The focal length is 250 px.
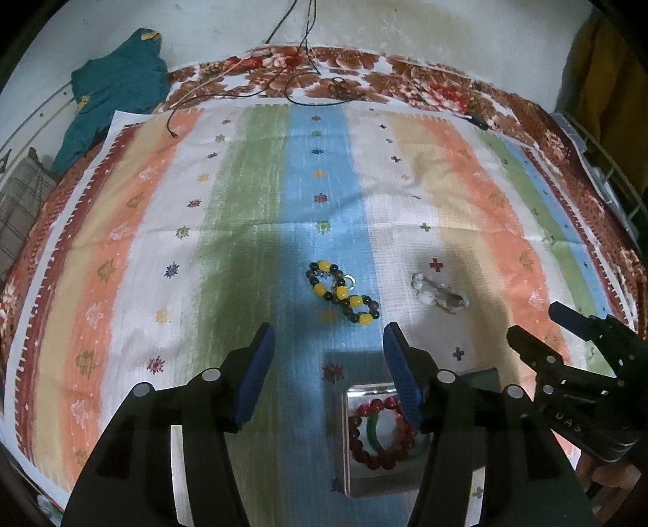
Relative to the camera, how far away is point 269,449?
0.587ft

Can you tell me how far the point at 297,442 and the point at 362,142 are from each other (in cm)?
47.4

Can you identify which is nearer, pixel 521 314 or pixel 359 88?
pixel 521 314

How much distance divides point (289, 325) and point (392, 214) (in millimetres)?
203

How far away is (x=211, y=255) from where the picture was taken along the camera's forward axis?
0.912 ft

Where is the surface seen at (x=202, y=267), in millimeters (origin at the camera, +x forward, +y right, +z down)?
(268, -149, 0)

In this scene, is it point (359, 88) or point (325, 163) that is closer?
point (325, 163)

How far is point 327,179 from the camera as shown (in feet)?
1.193

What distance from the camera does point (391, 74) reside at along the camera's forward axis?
60.9 centimetres

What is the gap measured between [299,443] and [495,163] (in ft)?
2.163

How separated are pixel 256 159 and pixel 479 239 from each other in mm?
380

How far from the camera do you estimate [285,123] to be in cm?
44.2

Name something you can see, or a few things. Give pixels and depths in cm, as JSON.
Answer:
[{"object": "coarse woven striped cloth", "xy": [243, 211], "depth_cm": 32.0}]

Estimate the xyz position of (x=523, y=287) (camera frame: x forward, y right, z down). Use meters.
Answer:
(0.297, 0.300, 0.030)

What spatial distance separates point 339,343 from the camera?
0.245m

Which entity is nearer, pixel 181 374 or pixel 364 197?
pixel 181 374

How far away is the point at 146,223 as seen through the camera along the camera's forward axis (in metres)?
0.294

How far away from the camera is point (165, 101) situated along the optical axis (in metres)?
0.505
